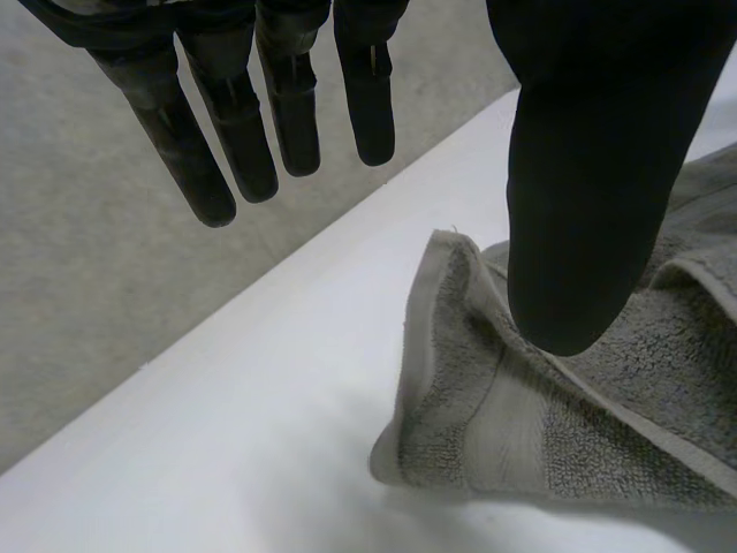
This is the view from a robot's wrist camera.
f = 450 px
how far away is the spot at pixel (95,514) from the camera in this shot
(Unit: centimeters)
I'd estimate 41.5 centimeters.
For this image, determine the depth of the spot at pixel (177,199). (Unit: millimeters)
Approximately 652 millimeters.
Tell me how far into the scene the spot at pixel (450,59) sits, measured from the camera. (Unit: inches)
Its depth is about 35.2 inches.
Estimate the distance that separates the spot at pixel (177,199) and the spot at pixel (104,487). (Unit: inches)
My estimate is 15.1 inches.
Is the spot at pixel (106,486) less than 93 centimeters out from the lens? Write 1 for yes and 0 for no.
1
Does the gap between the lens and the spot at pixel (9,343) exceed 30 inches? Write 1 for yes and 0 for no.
0
